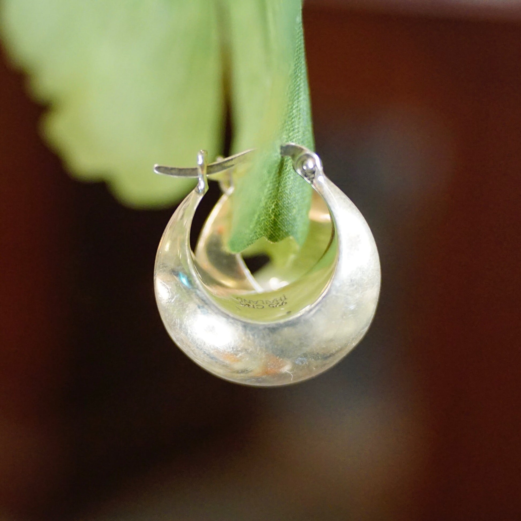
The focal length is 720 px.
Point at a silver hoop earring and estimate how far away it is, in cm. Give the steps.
Pixel: (254, 308)
Endpoints: (154, 272), (377, 301)
Apparent span = √((377 - 154)² + (301 - 272)²) = 225 px
Physical span ≈ 2.1 cm
Depth = focal length · physical span / apparent span = 720 · 2.1 / 225 = 6.7 cm
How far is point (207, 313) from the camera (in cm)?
6.6
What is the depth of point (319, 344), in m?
0.066
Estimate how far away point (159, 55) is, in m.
0.067
